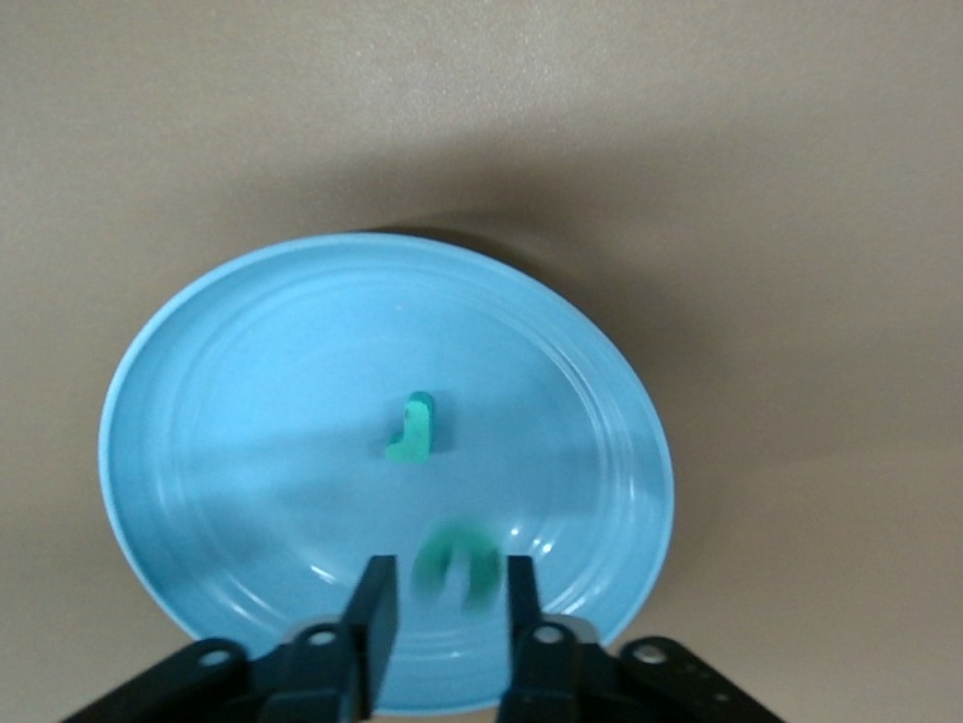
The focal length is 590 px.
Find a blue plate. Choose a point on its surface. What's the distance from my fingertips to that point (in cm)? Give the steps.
Where the fingertips would meet: at (449, 588), depth ≈ 16.4 cm
Blue plate: at (259, 395), depth ≈ 20.7 cm
Ahead = object depth − fingertip depth = 20.7 − 16.4 = 4.3 cm
Right of the fingertips ≈ -7.0 cm
Down from the fingertips ≈ -5.3 cm
Distance = √(ahead² + right² + down²) = √(4.3² + (-7.0)² + (-5.3)²) = 9.8 cm
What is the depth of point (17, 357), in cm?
20.8
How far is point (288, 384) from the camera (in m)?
0.205
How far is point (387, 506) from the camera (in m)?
0.223
